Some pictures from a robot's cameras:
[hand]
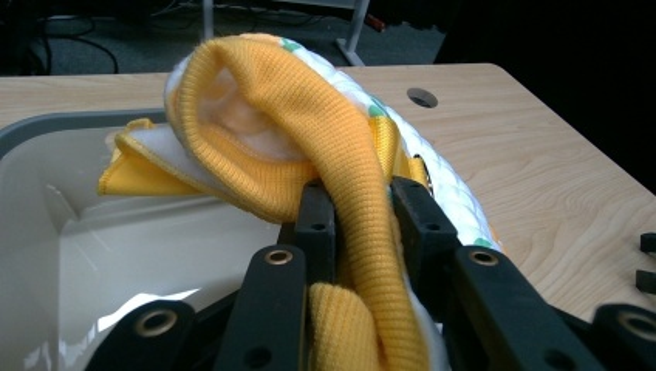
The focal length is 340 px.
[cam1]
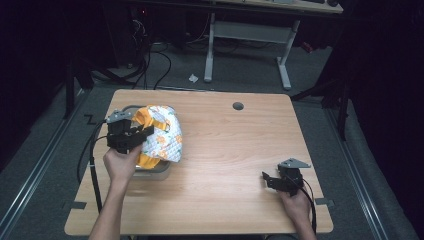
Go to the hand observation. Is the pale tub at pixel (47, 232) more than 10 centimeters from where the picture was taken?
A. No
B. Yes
B

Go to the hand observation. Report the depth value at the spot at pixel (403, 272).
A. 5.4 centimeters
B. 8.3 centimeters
B

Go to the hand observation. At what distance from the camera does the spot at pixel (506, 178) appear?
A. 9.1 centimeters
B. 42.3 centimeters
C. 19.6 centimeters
B

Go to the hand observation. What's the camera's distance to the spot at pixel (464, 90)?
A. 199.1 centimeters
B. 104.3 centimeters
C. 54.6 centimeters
C

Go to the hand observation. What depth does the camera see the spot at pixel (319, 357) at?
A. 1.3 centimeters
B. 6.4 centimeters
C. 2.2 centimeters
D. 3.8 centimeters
B

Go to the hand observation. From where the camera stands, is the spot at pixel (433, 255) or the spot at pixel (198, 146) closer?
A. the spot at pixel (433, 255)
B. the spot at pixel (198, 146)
A

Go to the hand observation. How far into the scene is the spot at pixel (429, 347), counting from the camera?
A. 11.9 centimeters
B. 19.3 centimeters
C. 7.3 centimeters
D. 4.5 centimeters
C

